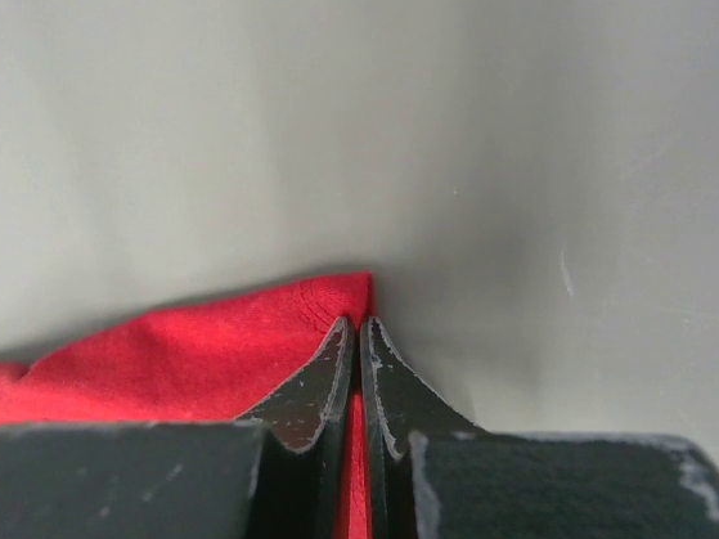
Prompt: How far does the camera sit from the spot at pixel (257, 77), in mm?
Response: 140 mm.

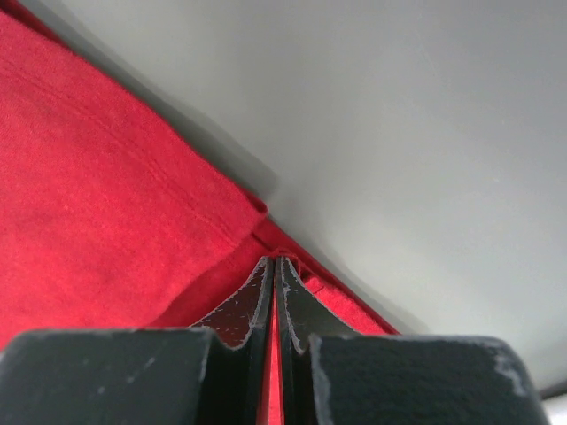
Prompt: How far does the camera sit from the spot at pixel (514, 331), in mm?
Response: 167 mm.

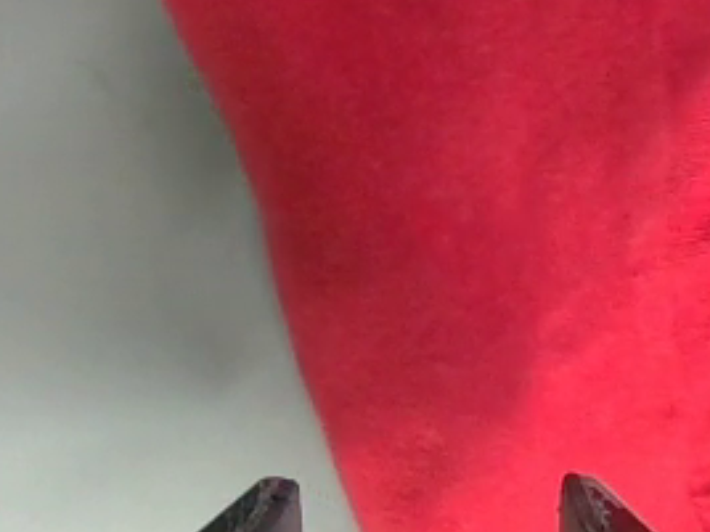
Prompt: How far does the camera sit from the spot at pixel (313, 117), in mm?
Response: 138 mm.

